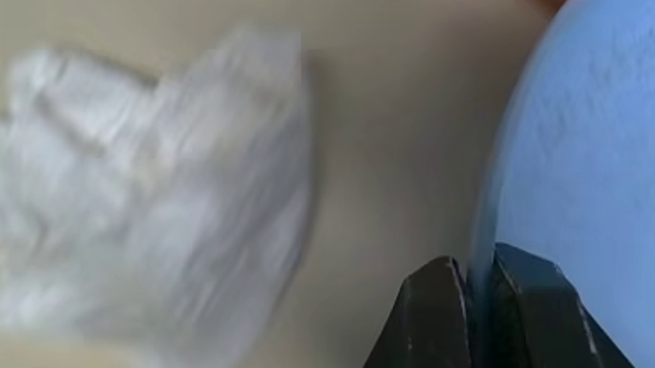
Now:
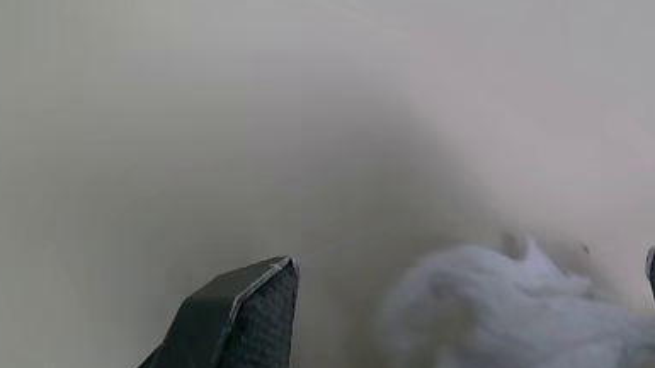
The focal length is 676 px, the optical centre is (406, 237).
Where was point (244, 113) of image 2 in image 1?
out of view
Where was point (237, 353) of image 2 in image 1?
on the gripper
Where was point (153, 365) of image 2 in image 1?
on the gripper
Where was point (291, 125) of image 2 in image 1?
out of view
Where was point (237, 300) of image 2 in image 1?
on the gripper
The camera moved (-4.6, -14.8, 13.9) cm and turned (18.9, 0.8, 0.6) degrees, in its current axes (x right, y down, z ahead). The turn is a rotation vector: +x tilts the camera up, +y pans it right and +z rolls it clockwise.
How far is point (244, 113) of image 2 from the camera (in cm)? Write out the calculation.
Same point in image 1: out of view, so can't triangulate
Depth ≈ 12.7 cm
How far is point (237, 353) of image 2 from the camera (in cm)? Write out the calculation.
Same point in image 1: it moves with the camera, so can't triangulate
Depth ≈ 7.4 cm
